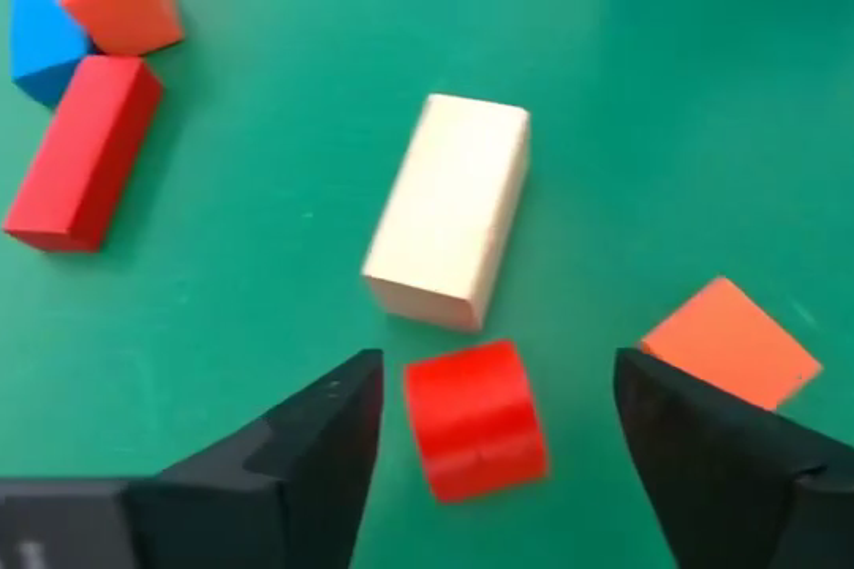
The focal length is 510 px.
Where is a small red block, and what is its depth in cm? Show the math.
Pixel: (478, 418)
Endpoints: (456, 351), (492, 490)
Apparent span = √((492 - 456)² + (490 - 351)²) = 144 px
Physical span ≈ 3.6 cm
Depth = focal length · physical span / apparent span = 510 · 3.6 / 144 = 12.8 cm
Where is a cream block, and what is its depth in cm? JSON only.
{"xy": [448, 209], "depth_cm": 13.6}
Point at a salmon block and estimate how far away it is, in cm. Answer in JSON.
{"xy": [731, 339], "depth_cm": 13.2}
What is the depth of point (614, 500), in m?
0.136
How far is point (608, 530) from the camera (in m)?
0.133
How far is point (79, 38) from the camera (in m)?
0.199
